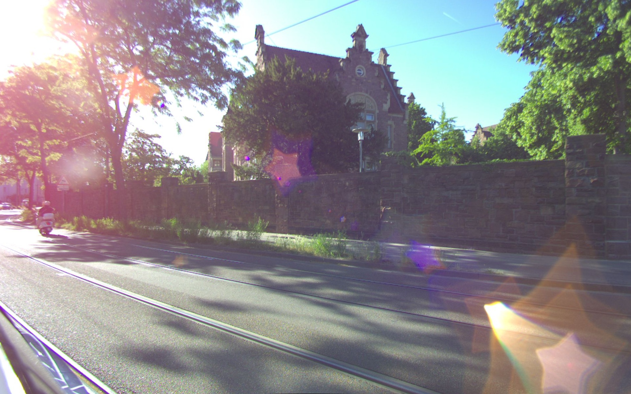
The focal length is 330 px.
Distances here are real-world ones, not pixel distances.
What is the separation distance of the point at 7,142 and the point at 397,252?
40.9 metres

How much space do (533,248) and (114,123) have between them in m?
16.6

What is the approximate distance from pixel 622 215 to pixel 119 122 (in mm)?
17579

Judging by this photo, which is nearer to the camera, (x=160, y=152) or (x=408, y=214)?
(x=408, y=214)

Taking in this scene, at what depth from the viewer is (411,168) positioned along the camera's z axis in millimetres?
10092

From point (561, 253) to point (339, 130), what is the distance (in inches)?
459

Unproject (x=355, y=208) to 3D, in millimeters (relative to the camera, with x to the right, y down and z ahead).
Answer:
(1557, 421, 11354)

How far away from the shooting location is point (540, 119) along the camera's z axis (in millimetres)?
14459

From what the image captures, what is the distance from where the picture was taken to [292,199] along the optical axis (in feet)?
43.3

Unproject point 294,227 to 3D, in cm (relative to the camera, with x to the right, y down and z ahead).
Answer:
(-64, 122, 1311)

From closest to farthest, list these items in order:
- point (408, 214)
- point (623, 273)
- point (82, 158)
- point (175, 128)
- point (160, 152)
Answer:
1. point (623, 273)
2. point (408, 214)
3. point (175, 128)
4. point (82, 158)
5. point (160, 152)

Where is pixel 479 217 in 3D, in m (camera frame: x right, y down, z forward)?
(4.60, 0.58, 8.93)

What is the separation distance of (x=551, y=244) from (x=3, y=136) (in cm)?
4507

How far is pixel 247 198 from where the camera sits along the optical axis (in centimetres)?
1492

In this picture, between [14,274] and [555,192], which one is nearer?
[14,274]

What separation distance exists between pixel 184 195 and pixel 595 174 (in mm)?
17239

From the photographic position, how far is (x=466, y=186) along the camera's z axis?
9153 mm

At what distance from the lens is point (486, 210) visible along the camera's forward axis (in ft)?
28.8

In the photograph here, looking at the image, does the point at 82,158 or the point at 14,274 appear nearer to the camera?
the point at 14,274

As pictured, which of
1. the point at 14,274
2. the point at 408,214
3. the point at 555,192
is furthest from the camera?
the point at 408,214

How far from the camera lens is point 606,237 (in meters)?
7.25

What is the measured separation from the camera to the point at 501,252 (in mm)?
8368

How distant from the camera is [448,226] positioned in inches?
372
